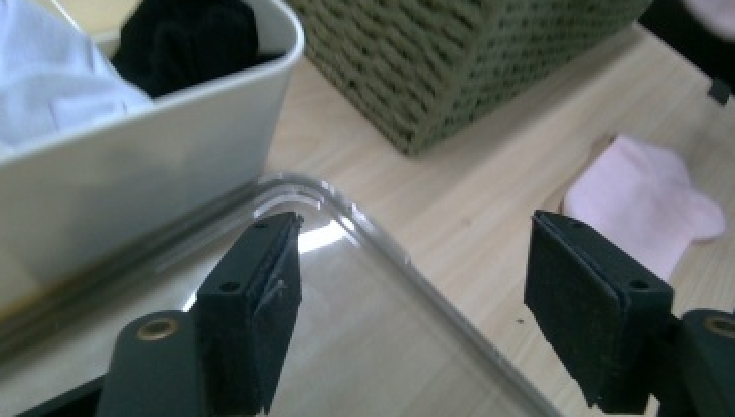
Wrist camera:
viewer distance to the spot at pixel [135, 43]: 16.9 centimeters
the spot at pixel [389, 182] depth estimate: 23.9 centimeters
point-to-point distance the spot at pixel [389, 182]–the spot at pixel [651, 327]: 17.8 centimeters
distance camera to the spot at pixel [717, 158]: 36.5 centimeters
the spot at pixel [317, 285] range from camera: 19.3 centimeters
